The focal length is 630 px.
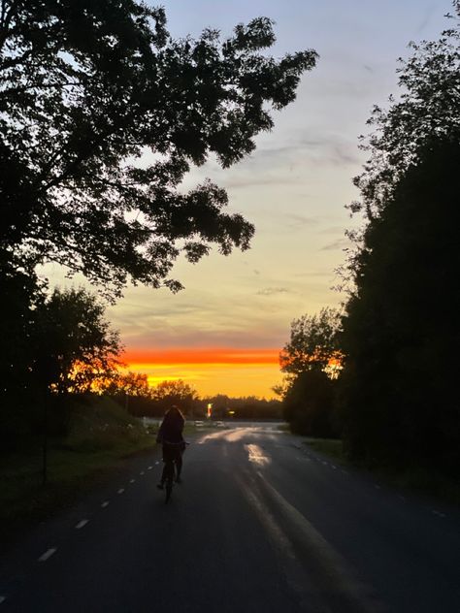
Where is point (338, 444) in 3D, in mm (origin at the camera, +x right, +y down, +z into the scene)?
(6944, 8874, 40719)

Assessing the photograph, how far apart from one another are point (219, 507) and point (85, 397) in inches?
1090

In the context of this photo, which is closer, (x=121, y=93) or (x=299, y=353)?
(x=121, y=93)

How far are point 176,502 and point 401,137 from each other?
12773 mm

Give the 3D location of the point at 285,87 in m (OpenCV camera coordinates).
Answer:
(1.17, -4.58, 13.28)

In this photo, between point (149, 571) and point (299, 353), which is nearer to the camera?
point (149, 571)

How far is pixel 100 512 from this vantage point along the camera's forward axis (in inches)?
482

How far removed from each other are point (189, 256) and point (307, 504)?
6420mm

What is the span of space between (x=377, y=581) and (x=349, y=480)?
13.1 m

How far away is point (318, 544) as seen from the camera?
9.05 m

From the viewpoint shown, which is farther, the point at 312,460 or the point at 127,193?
the point at 312,460

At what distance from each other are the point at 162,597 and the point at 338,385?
83.0ft

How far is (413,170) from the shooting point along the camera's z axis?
17188mm

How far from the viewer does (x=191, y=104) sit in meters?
12.6

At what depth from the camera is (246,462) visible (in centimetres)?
2544

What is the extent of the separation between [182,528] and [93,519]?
1.93m

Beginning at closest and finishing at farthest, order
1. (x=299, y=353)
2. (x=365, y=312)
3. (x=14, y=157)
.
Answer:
1. (x=14, y=157)
2. (x=365, y=312)
3. (x=299, y=353)

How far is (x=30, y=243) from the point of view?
14.1 metres

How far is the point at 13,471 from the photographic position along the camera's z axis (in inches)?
777

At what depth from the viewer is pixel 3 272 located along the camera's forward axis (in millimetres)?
13469

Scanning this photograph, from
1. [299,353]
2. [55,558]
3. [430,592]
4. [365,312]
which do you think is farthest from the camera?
[299,353]

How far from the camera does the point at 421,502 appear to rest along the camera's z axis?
1478cm

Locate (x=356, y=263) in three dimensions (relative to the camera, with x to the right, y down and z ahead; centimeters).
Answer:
(541, -184, 2709)
